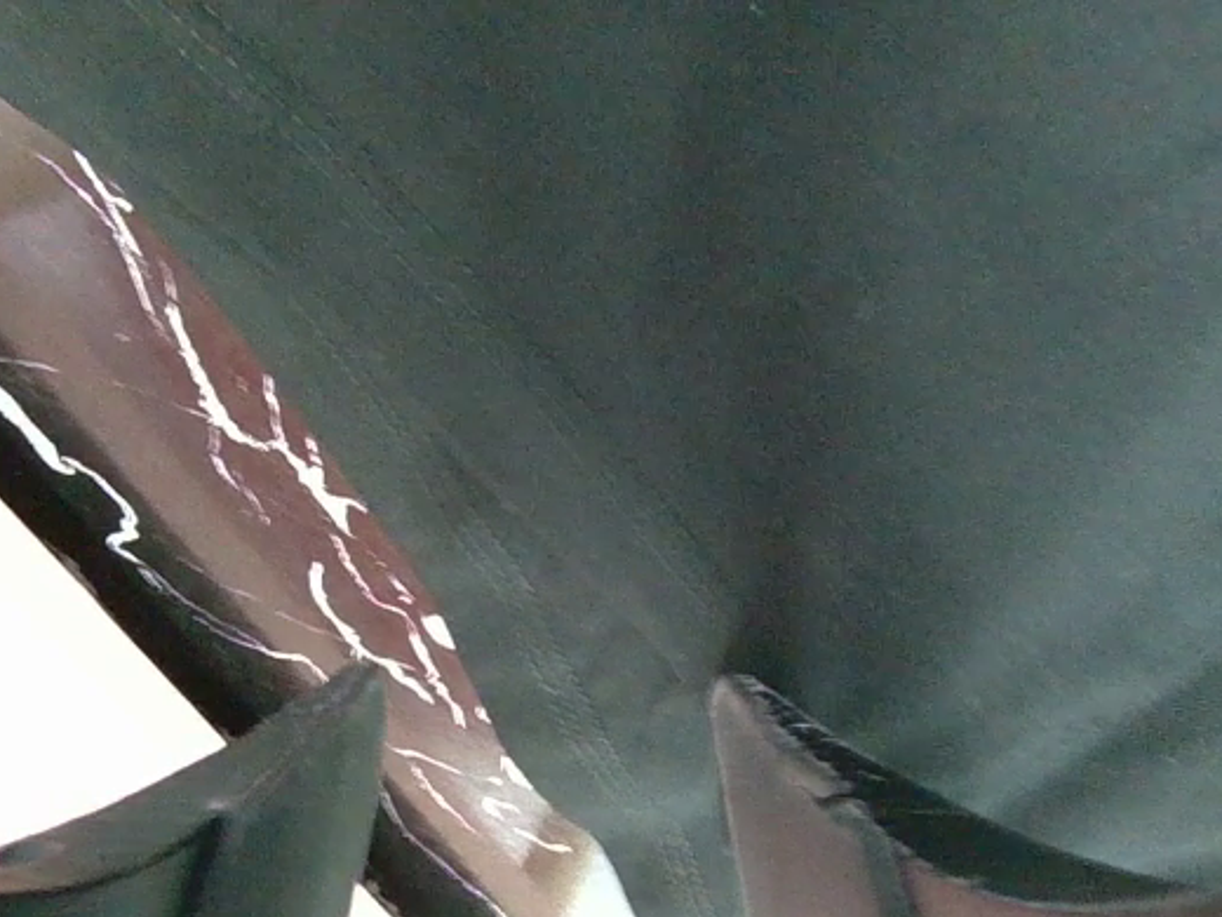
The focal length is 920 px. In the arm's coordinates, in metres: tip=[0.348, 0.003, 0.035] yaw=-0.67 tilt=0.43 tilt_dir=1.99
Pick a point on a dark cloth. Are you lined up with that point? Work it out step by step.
Dark cloth: pixel (830, 351)
Where the gripper would land: (601, 601)
Gap right in the image ≈ 0.031 m
Gap up in the image ≈ 0.055 m
Image right, in the arm's axes = (cos(yaw), sin(yaw)) = (cos(-0.67), sin(-0.67)) = (0.784, -0.621)
Image up, in the arm's axes = (-sin(yaw), cos(yaw)) = (0.621, 0.784)
Move = gap right × image right + gap up × image up = 0.031 × (0.784, -0.621) + 0.055 × (0.621, 0.784) = (0.058, 0.024) m
New position = tip + move = (0.348, 0.003) + (0.058, 0.024) = (0.406, 0.027) m
Length of the move = √(0.058² + 0.024²) = 0.063 m
Lined up (within 0.02 m)? 0.063 ≥ 0.02, so no
